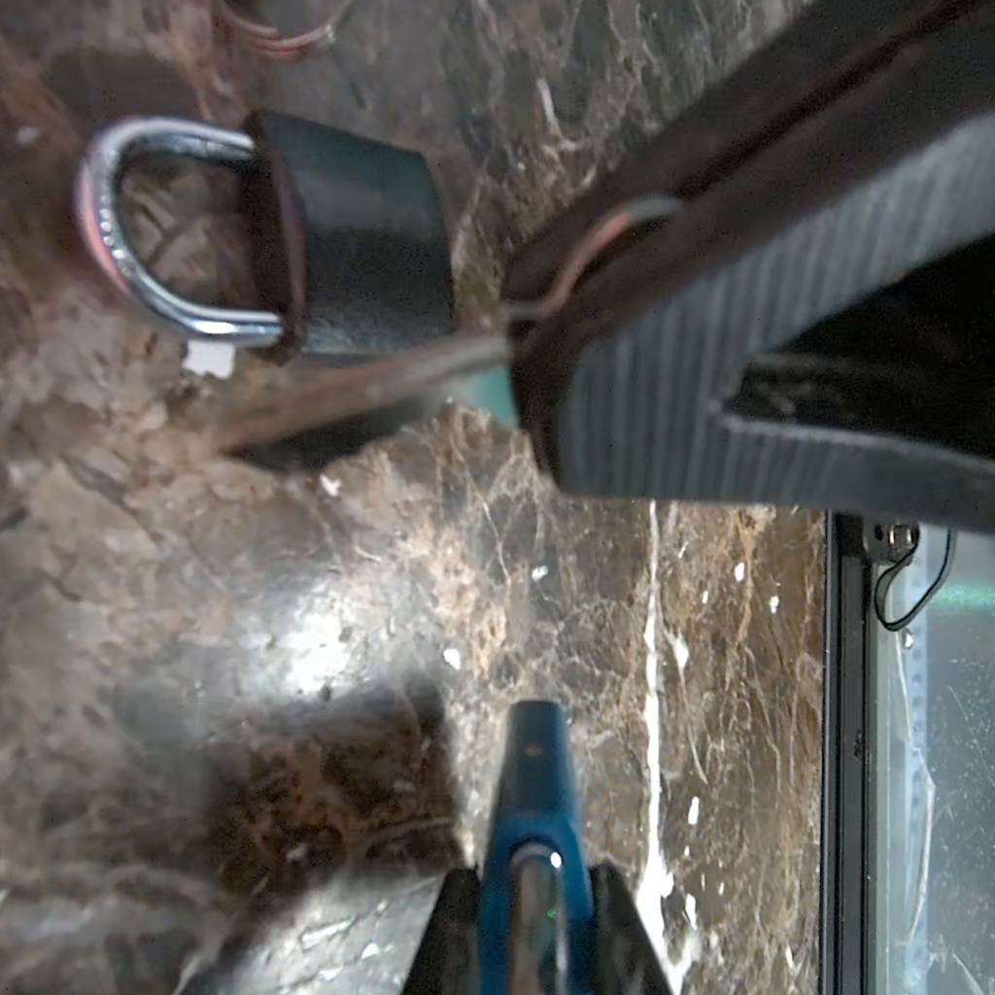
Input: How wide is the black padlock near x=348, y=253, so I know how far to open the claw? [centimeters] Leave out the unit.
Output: 3.0
